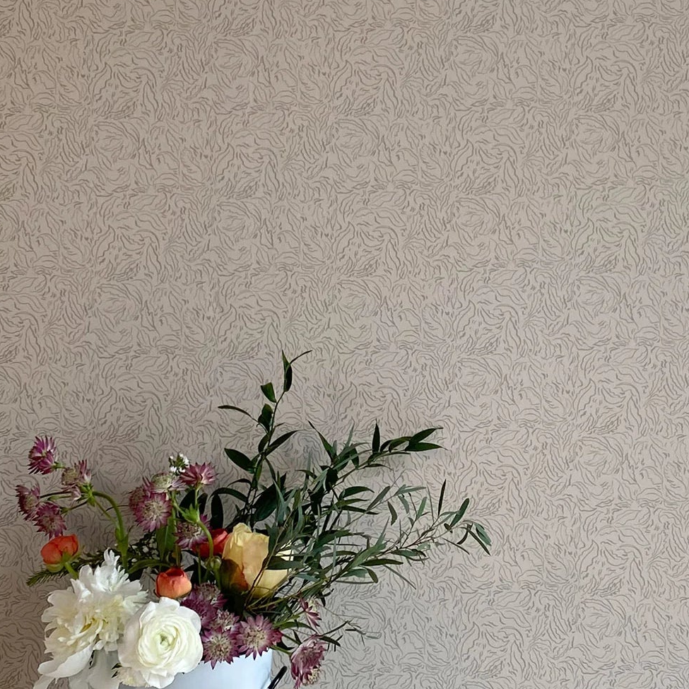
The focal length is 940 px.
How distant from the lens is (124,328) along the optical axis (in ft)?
3.89

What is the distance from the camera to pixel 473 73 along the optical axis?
1.16 meters

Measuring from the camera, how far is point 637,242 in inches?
45.1

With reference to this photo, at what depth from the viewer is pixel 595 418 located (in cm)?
115

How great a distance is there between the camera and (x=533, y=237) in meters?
1.15

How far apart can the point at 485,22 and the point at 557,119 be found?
0.15 metres

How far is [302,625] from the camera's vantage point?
992mm

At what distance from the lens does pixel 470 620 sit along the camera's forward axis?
116 cm

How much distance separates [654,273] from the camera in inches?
45.1

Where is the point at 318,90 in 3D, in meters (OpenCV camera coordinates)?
(-0.03, -0.31, 1.17)

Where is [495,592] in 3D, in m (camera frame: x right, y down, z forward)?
(0.19, 0.31, 1.15)

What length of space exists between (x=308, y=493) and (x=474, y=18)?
611 millimetres

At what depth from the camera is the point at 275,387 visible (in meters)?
1.17

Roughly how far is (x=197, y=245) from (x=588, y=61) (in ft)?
1.75

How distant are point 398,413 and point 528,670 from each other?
36 cm

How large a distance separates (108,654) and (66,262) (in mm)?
494

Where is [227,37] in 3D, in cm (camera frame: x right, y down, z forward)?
(-14, -38, 117)

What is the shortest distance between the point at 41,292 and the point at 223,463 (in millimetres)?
312
